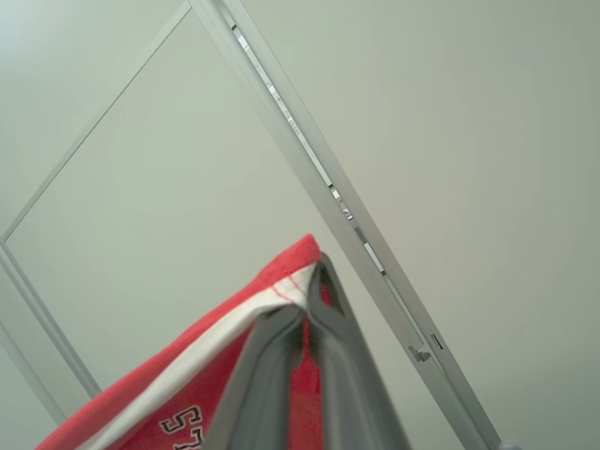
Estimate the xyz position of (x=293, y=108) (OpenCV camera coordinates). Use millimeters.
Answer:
(-10, -170, 527)

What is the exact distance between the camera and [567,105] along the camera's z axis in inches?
17.08

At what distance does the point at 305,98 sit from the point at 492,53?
0.803 ft

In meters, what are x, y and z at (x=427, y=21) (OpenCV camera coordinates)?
(0.162, -0.259, 0.458)

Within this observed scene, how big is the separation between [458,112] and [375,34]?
0.495 ft

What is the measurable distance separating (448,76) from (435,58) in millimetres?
29

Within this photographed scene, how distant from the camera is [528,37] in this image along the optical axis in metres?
0.430

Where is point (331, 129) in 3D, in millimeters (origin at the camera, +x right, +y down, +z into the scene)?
(46, -139, 526)

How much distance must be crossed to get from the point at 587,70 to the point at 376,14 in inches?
10.33

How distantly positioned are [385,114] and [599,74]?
0.250 metres

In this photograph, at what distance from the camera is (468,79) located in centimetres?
46.2

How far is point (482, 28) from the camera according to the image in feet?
1.455

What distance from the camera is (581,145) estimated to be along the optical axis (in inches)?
17.08

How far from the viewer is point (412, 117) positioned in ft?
1.619

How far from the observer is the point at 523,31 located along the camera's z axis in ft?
1.411

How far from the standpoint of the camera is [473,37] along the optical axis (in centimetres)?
44.9

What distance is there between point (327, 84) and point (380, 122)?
9.3cm

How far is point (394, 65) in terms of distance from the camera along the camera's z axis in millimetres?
482
